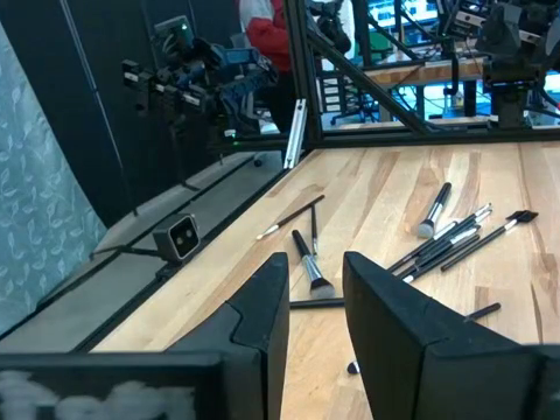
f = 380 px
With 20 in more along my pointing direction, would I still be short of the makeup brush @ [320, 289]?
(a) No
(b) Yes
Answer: a
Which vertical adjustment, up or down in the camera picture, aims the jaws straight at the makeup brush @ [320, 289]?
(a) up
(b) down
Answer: b
